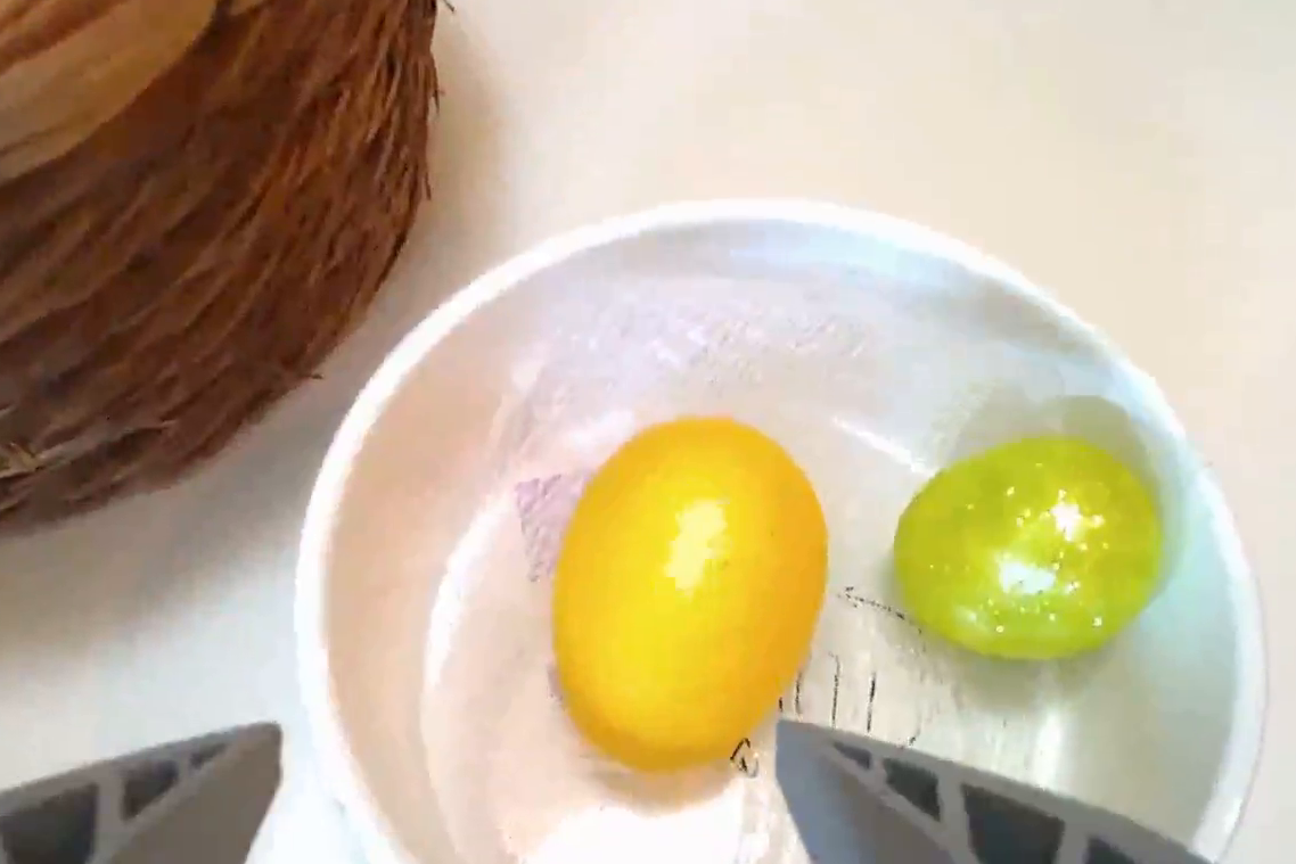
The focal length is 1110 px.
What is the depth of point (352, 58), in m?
0.195
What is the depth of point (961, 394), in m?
0.194
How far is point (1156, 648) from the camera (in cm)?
15.9
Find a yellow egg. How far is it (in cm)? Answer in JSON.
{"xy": [694, 556], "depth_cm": 16.0}
